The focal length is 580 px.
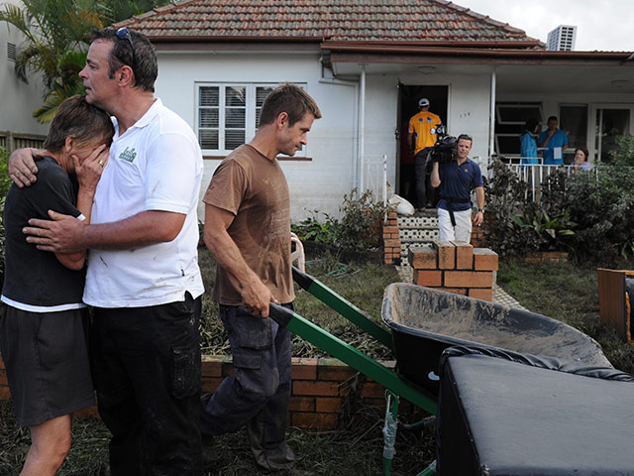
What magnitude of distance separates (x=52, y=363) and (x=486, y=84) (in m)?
10.9

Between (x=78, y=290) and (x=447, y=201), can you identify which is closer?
(x=78, y=290)

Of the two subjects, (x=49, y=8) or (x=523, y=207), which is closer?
(x=523, y=207)

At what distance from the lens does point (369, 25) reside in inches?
488

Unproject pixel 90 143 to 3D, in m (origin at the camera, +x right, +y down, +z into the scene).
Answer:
(-0.90, -0.38, 2.30)

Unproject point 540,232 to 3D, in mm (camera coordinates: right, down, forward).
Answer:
(3571, -87, 9165)

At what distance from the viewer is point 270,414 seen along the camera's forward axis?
9.54 feet

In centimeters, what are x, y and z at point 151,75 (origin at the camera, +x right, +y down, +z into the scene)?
(-66, -64, 230)

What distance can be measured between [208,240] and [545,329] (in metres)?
1.71

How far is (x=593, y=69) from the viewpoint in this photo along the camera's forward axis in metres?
11.0

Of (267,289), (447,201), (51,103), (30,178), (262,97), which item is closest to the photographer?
(30,178)

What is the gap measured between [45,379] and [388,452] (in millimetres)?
1495

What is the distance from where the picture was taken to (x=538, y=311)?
5.98 metres

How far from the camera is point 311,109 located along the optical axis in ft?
9.35

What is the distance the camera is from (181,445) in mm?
2333

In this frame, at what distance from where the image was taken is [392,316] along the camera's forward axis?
266cm

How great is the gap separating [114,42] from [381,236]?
768cm

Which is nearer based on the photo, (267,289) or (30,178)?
(30,178)

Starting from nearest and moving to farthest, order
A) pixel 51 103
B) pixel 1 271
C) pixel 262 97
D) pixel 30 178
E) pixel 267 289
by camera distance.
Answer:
1. pixel 30 178
2. pixel 267 289
3. pixel 1 271
4. pixel 262 97
5. pixel 51 103

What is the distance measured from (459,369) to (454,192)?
570cm

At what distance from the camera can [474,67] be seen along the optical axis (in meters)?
10.9

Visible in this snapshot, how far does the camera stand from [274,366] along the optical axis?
277cm

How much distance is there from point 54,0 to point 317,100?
10059 millimetres
